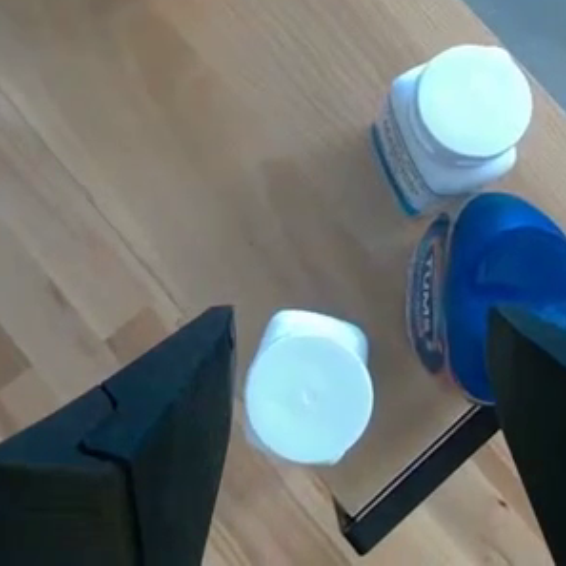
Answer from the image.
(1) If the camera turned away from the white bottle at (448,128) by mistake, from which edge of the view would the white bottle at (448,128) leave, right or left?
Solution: right
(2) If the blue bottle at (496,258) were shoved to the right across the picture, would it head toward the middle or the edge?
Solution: the edge
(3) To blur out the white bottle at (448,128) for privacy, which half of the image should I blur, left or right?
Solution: right
